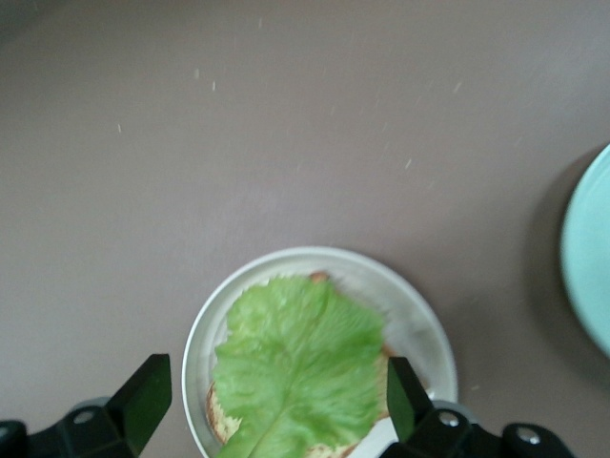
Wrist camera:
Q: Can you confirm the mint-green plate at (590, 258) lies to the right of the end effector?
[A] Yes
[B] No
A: A
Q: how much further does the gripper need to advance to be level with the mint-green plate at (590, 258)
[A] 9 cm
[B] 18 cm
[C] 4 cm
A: A
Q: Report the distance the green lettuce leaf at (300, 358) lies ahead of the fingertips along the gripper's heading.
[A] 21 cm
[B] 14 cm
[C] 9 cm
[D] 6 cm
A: C
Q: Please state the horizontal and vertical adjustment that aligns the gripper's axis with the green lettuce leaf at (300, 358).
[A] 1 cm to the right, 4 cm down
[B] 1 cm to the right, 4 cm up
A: A
